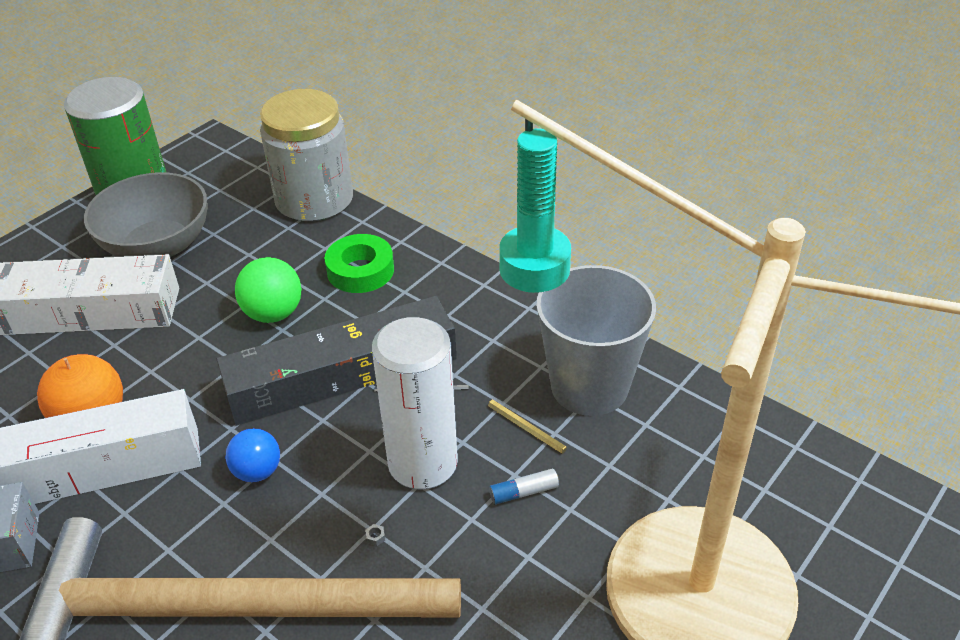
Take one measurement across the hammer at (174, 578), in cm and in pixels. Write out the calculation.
True span ~ 23.8 cm
Edge pixels: (43, 578), (399, 578)
Apparent span = 399 - 43 = 356 px
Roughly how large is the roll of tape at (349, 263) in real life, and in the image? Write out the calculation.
True span ~ 6.2 cm
Edge pixels: (325, 263), (393, 263)
Apparent span = 393 - 325 = 68 px
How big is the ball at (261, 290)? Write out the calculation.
True span ~ 5.4 cm
Edge pixels: (235, 290), (300, 290)
Apparent span = 300 - 235 = 65 px
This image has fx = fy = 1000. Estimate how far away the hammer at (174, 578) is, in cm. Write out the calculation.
Distance = focal length * true span / apparent span = 1000 * 23.8 / 356 = 66.9 cm
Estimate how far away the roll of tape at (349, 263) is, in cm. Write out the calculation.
Distance = focal length * true span / apparent span = 1000 * 6.2 / 68 = 91.2 cm
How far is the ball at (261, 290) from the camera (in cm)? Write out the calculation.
Distance = focal length * true span / apparent span = 1000 * 5.4 / 65 = 83.1 cm
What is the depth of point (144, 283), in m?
0.859
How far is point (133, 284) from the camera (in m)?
0.859
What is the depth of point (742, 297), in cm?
218.2
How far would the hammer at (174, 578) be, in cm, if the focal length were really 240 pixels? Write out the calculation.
Distance = focal length * true span / apparent span = 240 * 23.8 / 356 = 16.0 cm
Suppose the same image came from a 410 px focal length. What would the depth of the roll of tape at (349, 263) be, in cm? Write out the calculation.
Distance = focal length * true span / apparent span = 410 * 6.2 / 68 = 37.4 cm
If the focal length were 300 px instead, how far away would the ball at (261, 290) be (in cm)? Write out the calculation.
Distance = focal length * true span / apparent span = 300 * 5.4 / 65 = 24.9 cm
